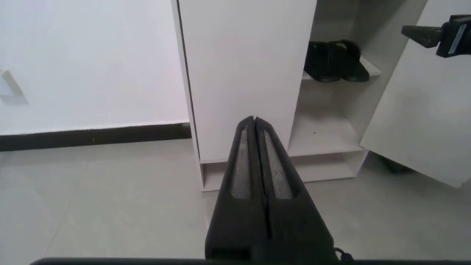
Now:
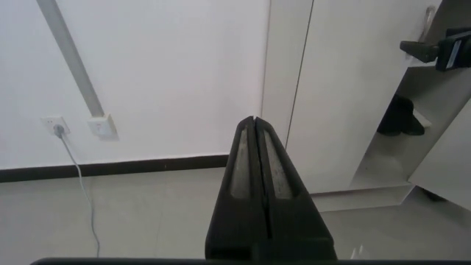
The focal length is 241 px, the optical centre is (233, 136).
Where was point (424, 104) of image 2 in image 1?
[372, 49]
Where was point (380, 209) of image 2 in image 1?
[334, 183]
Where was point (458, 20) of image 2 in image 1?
out of view
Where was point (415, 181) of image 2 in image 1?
[366, 145]
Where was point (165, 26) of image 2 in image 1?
out of view
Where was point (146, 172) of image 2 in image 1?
[69, 146]
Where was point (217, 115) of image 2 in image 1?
[138, 73]
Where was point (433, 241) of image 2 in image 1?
[393, 217]
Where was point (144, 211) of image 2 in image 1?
[56, 187]
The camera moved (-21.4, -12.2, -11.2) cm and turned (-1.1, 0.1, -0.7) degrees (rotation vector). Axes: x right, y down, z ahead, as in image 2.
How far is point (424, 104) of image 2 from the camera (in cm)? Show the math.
Match in image 1: (372, 49)
Lens distortion: small
Without the rotation = (372, 49) rotated by (1.1, -0.1, 0.7) degrees = (374, 46)
Parallax in y = 46 - 104 = -58 px
Pixels from centre = 46 - 136 = -90 px
Depth = (focal length * move down - pixels from centre * move ahead) / parallax = (241 * (-12.2) - (-90) * (-11.2)) / (-58) = (-2940.2 - 1008) / (-58) = -3948.2 / (-58) = 68.1 cm
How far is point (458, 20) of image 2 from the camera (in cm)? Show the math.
Match in image 1: out of view, so can't triangulate
Estimated depth ≈ 56.9 cm
